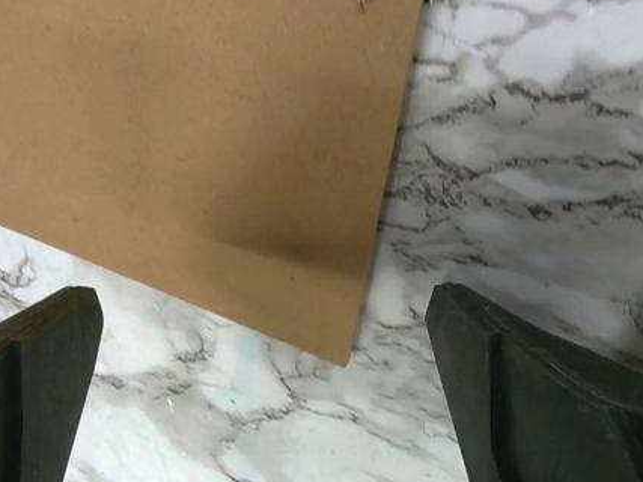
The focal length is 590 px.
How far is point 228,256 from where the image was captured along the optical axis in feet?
0.575

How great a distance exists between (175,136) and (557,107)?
97 millimetres

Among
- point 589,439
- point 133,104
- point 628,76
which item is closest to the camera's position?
point 589,439

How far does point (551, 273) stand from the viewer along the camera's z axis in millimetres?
141

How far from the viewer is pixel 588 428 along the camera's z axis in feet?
0.251

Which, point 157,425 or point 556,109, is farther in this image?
point 157,425

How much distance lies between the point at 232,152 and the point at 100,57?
0.046m

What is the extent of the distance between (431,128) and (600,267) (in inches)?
1.92

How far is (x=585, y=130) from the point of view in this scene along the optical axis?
12.3 cm

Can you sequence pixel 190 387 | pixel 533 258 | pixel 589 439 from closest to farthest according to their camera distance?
pixel 589 439 → pixel 533 258 → pixel 190 387

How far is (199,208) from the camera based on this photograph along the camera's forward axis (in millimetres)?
170

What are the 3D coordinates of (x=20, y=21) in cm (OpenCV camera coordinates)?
(-8.7, -6.3, 16.2)

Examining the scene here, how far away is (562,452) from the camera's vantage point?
0.084 meters

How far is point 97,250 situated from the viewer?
197 mm

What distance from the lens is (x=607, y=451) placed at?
0.237 feet

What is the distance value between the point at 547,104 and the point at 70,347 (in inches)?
4.46

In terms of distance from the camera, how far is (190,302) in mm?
191

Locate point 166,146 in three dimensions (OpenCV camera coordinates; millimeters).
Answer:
(-44, -27, 164)

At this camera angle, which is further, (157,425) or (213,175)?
(157,425)

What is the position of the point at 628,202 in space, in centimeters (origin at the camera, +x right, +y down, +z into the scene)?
(6.4, -0.8, 12.6)

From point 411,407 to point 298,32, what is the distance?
0.363 ft

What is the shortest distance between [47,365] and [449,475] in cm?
12.6

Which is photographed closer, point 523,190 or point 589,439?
point 589,439
